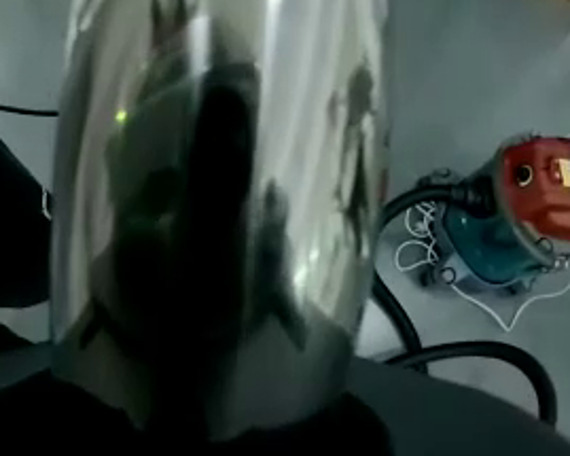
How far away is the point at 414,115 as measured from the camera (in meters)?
1.200

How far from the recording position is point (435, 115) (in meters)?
1.215

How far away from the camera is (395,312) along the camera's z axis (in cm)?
95.1

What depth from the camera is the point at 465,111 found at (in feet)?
4.074

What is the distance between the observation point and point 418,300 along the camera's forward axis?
970 mm

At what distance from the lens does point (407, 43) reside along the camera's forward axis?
52.33 inches

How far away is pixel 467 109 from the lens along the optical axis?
1246mm

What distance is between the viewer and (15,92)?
1022 mm

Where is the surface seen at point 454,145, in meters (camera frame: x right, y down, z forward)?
(0.638, -0.280, 1.180)

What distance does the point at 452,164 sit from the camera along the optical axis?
3.775 ft
